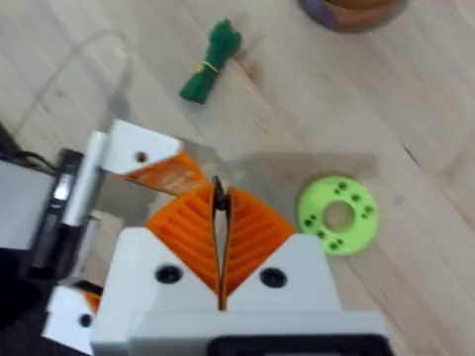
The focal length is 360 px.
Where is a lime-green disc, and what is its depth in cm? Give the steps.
Pixel: (334, 189)
Edges: (307, 187), (370, 242)
Size in pixels = √((370 - 307)² + (242 - 187)²) = 84 px
True size ≈ 9.4 cm
Depth = focal length × true size / size in pixels = 360 × 9.4 / 84 = 40.3 cm
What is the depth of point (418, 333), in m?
0.428
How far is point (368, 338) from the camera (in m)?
0.091
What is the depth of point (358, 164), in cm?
42.8
